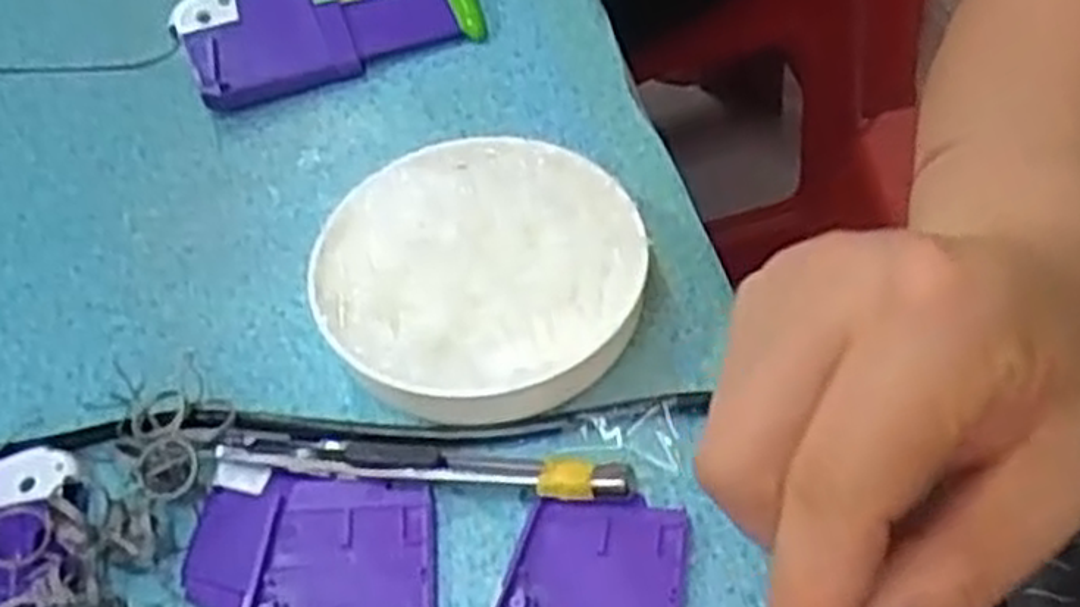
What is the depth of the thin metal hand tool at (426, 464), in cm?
32.6
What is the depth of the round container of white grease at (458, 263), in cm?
35.6
